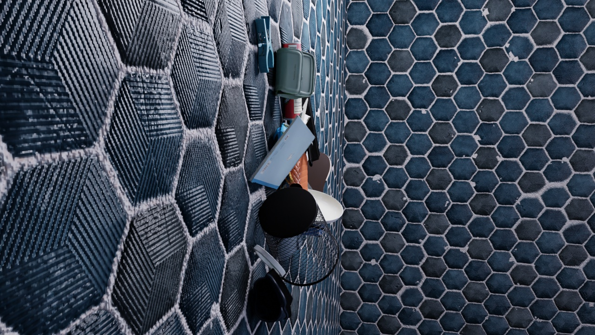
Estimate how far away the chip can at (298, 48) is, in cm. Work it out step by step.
Edges: (291, 42), (291, 117)
True size parallel to the image plane ~ 21.6 cm
Size in the image = 117 - 42 = 75 px
Focal length ~ 430 px
Distance = focal length * true size / size in the image = 430 * 21.6 / 75 = 123.8 cm
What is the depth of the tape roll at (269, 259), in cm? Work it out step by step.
Edges: (254, 246), (284, 275)
True size parallel to the image plane ~ 9.5 cm
Size in the image = sqrt((284 - 254)**2 + (275 - 246)**2) = 42 px
Distance = focal length * true size / size in the image = 430 * 9.5 / 42 = 97.3 cm
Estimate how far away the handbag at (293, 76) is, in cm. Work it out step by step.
Edges: (294, 48), (294, 99)
True size parallel to the image plane ~ 13.4 cm
Size in the image = 99 - 48 = 51 px
Distance = focal length * true size / size in the image = 430 * 13.4 / 51 = 113.0 cm
